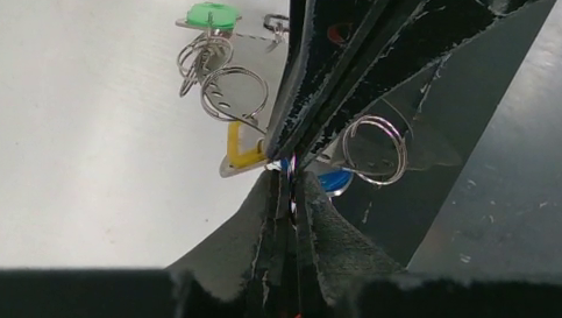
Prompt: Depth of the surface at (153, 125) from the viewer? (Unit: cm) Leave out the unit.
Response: 41.7

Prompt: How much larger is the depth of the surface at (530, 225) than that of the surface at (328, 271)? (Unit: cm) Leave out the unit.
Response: 40.5

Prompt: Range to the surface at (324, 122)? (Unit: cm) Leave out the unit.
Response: 12.1

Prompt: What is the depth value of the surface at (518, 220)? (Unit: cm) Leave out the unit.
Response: 47.9

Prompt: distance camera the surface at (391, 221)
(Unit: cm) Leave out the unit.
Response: 46.8

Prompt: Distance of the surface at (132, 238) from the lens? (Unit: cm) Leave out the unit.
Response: 45.5

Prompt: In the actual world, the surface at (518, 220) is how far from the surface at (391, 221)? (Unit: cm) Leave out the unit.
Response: 12.5

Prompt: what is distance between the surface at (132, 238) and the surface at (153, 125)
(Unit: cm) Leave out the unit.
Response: 10.7

